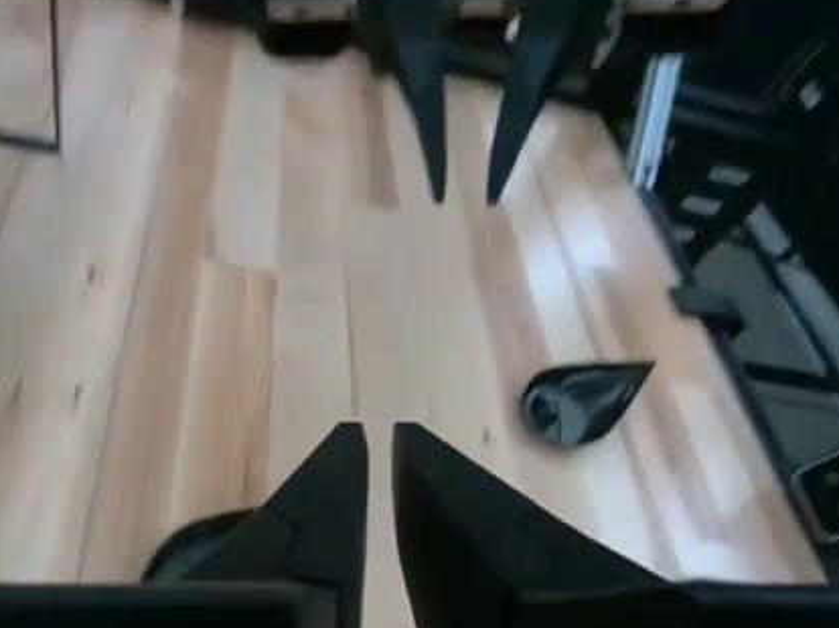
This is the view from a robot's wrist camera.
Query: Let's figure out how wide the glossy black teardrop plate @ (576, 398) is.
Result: 0.066 m
